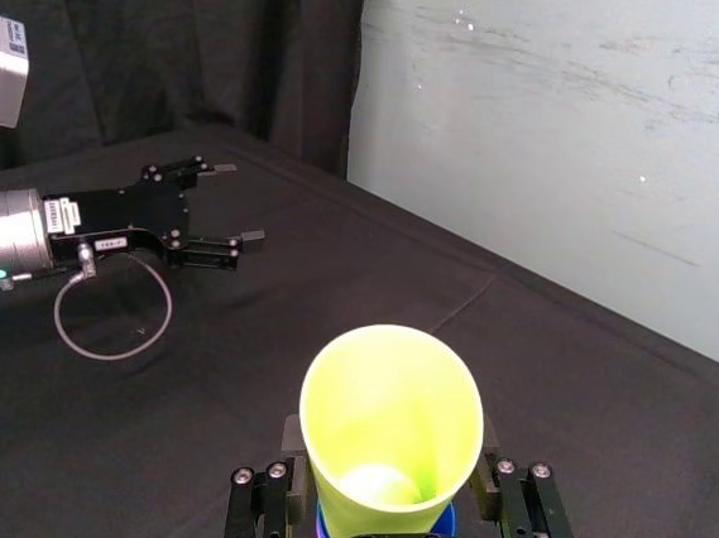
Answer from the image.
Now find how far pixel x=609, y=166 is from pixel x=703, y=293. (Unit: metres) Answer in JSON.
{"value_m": 0.216}
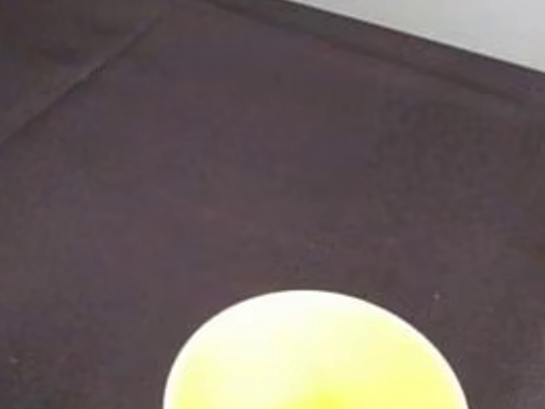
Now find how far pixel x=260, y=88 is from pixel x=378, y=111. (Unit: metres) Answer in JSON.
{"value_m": 0.060}
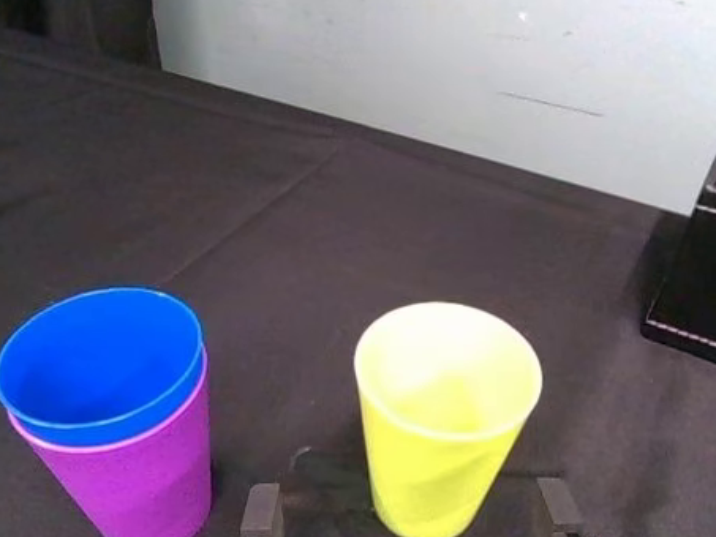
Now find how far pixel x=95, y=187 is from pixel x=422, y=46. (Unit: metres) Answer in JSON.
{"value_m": 0.463}
